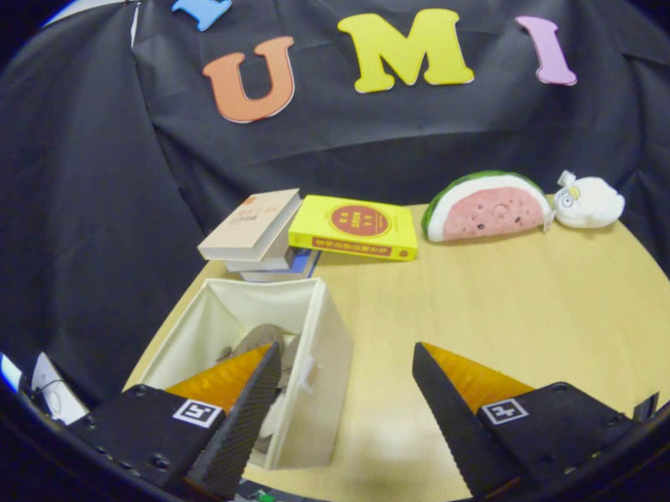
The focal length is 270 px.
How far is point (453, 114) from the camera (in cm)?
68.9
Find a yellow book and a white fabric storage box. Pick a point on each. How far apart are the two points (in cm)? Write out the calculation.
Yellow book: pixel (354, 228), depth ≈ 58.4 cm
White fabric storage box: pixel (322, 362), depth ≈ 26.5 cm
Gap in the image plane ≈ 17.8 cm
Depth gap = 58.4 - 26.5 = 31.9 cm
Distance = √(gap in the image plane² + depth gap²) = √(17.8² + 31.9²) = 36.5 cm
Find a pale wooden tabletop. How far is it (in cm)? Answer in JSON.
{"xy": [530, 302], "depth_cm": 38.8}
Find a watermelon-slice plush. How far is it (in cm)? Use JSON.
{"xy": [488, 207], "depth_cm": 51.8}
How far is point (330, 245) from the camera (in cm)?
56.1
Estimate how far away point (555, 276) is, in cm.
41.7
